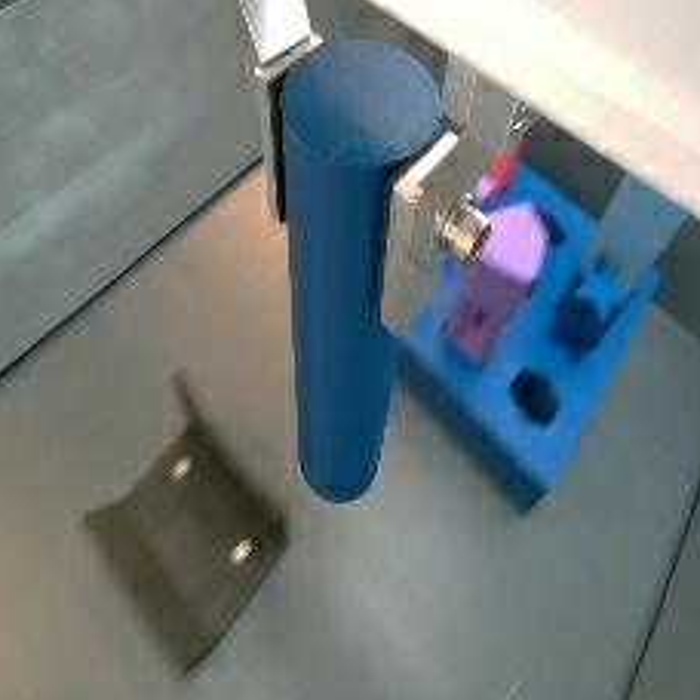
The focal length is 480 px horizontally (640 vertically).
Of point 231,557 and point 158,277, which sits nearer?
point 231,557

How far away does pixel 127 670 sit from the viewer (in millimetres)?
352

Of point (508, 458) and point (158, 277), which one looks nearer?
point (508, 458)

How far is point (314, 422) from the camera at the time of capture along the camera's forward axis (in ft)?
0.595

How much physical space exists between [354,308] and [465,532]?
0.324 metres

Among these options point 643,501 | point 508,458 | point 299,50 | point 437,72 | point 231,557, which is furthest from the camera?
point 437,72

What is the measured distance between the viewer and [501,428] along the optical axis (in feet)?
1.328

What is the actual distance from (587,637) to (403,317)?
14.50 inches

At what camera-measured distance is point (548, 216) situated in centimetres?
50.8

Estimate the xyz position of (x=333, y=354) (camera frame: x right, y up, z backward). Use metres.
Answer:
(-0.005, -0.001, -0.152)

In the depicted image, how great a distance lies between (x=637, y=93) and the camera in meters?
0.064

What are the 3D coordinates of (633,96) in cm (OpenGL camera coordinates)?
(3.7, 2.5, -6.4)

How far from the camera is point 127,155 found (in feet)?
1.573

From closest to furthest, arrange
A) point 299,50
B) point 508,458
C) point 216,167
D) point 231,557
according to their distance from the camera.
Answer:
1. point 299,50
2. point 231,557
3. point 508,458
4. point 216,167

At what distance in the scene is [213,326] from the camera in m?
0.474

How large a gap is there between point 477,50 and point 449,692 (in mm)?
379

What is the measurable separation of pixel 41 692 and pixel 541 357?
17.66 inches

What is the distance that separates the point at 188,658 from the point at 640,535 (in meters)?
0.385

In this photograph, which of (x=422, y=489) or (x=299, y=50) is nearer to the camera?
(x=299, y=50)

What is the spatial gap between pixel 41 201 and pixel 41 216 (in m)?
0.011

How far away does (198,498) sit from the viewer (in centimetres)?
39.9

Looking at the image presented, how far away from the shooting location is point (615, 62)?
6.4cm

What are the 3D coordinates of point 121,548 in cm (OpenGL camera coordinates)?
(-17.5, -11.4, -35.9)
